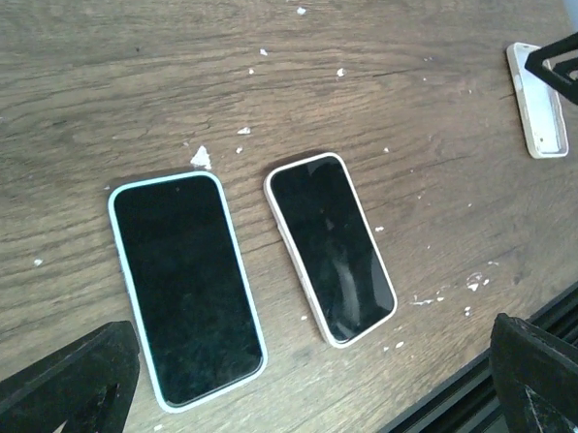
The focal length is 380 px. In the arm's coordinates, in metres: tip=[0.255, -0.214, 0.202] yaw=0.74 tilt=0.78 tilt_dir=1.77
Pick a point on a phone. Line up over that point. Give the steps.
Phone: pixel (187, 287)
Going straight down, the gripper lands at: (190, 307)
Offset right in the image ≈ -0.003 m
Offset up in the image ≈ 0.013 m
Image right, in the arm's axes = (cos(yaw), sin(yaw)) = (cos(0.74), sin(0.74)) = (0.738, 0.674)
Image up, in the arm's axes = (-sin(yaw), cos(yaw)) = (-0.674, 0.738)
Move = offset right × image right + offset up × image up = -0.003 × (0.738, 0.674) + 0.013 × (-0.674, 0.738) = (-0.011, 0.008) m
Target = tip + move = (0.255, -0.214) + (-0.011, 0.008) = (0.244, -0.206) m
Distance to move = √((-0.011)² + 0.008²) = 0.014 m
Already lined up (within 0.02 m)? 0.014 < 0.02, so yes
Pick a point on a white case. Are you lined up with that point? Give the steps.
White case: pixel (131, 290)
Going straight down, the gripper lands at: (190, 307)
Offset right in the image ≈ -0.037 m
Offset up in the image ≈ 0.012 m
Image right, in the arm's axes = (cos(yaw), sin(yaw)) = (cos(0.74), sin(0.74)) = (0.738, 0.674)
Image up, in the arm's axes = (-sin(yaw), cos(yaw)) = (-0.674, 0.738)
Move = offset right × image right + offset up × image up = -0.037 × (0.738, 0.674) + 0.012 × (-0.674, 0.738) = (-0.035, -0.016) m
Target = tip + move = (0.255, -0.214) + (-0.035, -0.016) = (0.220, -0.230) m
Distance to move = √((-0.035)² + (-0.016)²) = 0.038 m
Lined up (within 0.02 m)? 0.038 ≥ 0.02, so no
